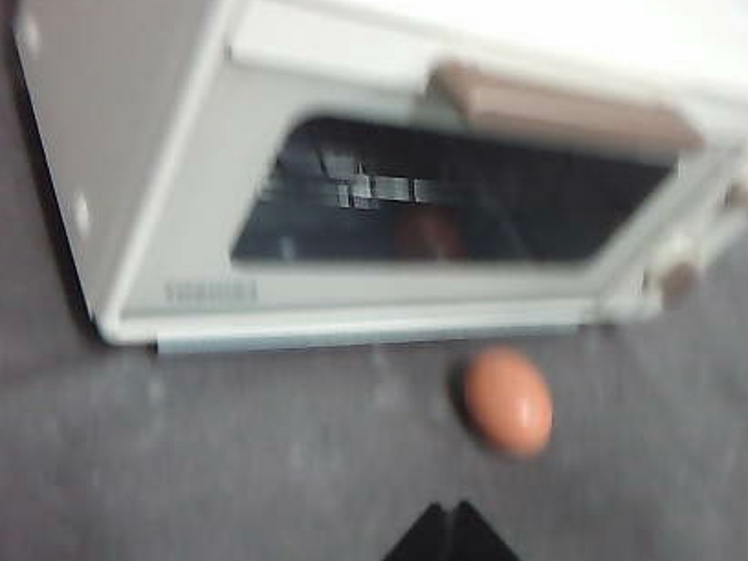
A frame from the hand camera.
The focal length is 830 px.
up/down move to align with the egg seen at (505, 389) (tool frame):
0.12 metres down
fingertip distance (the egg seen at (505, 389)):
0.32 metres
